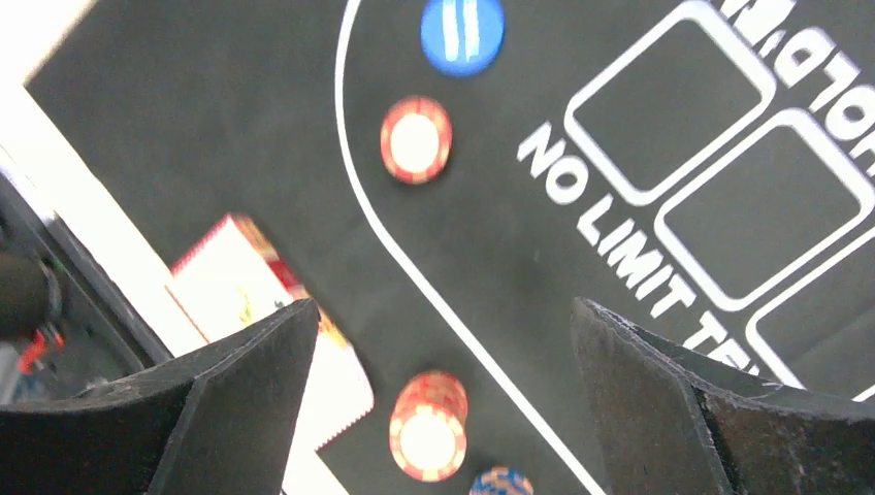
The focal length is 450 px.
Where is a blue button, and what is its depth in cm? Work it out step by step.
Pixel: (463, 23)
Edges: (421, 38), (503, 38)
Size in the image = 503 - 421 = 82 px
Actual size ~ 4.7 cm
Depth = focal length * actual size / size in the image = 450 * 4.7 / 82 = 25.8 cm
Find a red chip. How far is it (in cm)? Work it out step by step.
Pixel: (417, 131)
Edges: (381, 140), (450, 140)
Size in the image = 450 - 381 = 69 px
Actual size ~ 4.0 cm
Depth = focal length * actual size / size in the image = 450 * 4.0 / 69 = 26.1 cm
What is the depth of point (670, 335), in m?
0.256
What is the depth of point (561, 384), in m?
0.267
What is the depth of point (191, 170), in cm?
29.3
